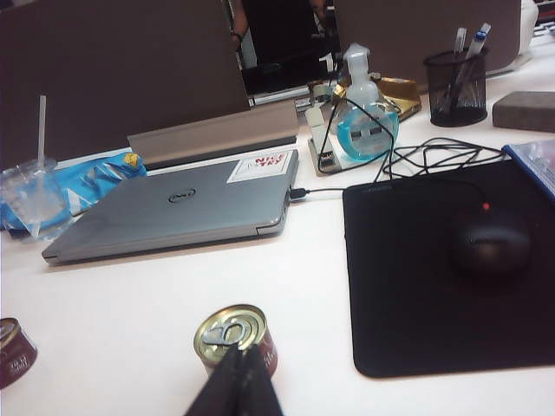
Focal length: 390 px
In the direction the gripper is pointing, how far off is the mouse at (491, 241)? Give it in metres. No need to be exact. Digits only.
0.19
Do we move right or left to line up with the mouse at (491, 241)?
right
